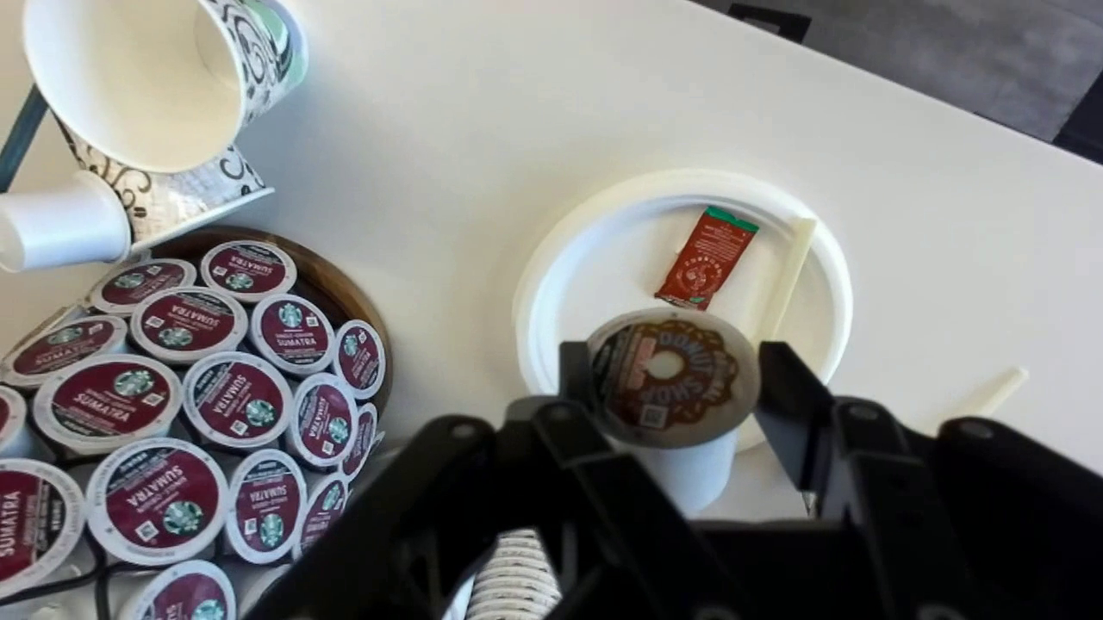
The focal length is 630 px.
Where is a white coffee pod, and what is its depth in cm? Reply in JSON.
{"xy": [63, 225], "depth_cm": 31.3}
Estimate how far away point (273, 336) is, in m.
0.338
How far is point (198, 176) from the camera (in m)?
0.341
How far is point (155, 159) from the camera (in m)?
0.293
